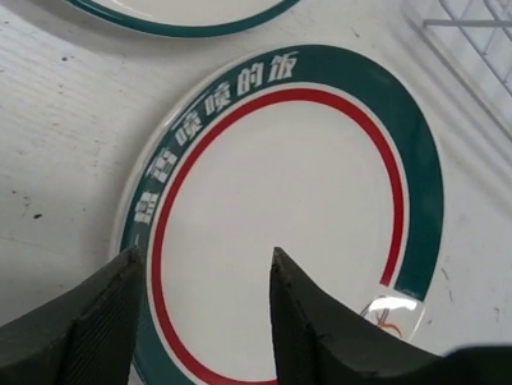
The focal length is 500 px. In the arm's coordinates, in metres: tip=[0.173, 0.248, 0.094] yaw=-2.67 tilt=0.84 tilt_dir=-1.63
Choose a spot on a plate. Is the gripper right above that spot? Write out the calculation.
Plate: at (300, 151)
Going straight down, the gripper lands at: (140, 222)
Gap right in the image ≈ 0.093 m
Gap up in the image ≈ 0.023 m
Image right, in the arm's axes = (cos(yaw), sin(yaw)) = (cos(-2.67), sin(-2.67)) = (-0.891, -0.454)
Image up, in the arm's axes = (-sin(yaw), cos(yaw)) = (0.454, -0.891)
Move = gap right × image right + gap up × image up = 0.093 × (-0.891, -0.454) + 0.023 × (0.454, -0.891) = (-0.072, -0.063) m
Goal = tip + move = (0.173, 0.248) + (-0.072, -0.063) = (0.101, 0.185) m
Length of the move = √((-0.072)² + (-0.063)²) = 0.096 m
Lined up (within 0.02 m)? 0.096 ≥ 0.02, so no
